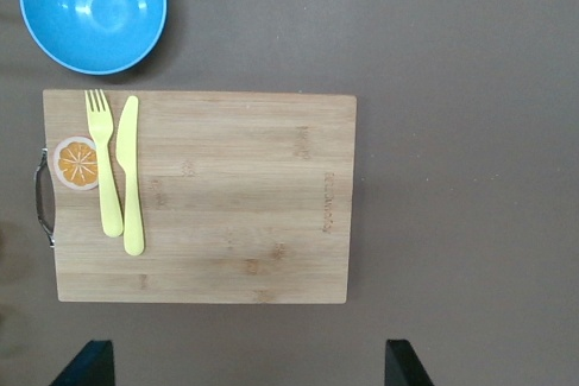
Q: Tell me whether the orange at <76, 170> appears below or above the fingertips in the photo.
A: Above
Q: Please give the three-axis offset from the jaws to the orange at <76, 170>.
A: Left: 0.206m, up: 0.040m, forward: 0.327m
